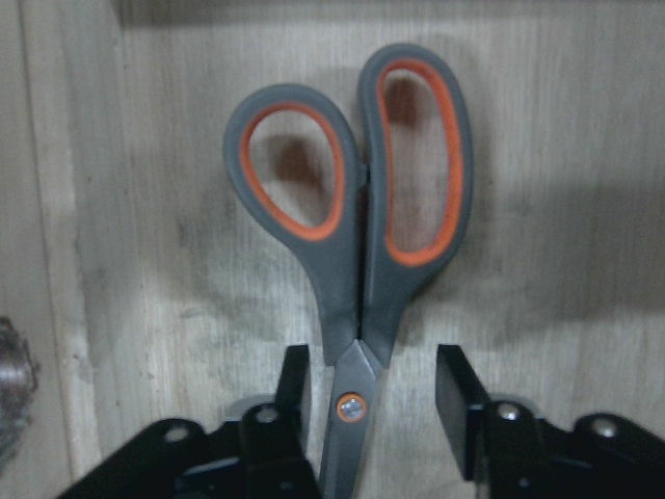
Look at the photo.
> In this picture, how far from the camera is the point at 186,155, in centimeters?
About 16.7 centimeters.
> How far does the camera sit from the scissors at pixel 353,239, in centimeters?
About 14.8 centimeters.
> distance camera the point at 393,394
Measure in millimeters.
About 177 millimeters.
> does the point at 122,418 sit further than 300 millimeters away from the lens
Nope.
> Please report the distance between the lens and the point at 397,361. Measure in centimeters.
About 17.6 centimeters.
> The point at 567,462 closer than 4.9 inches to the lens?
Yep.
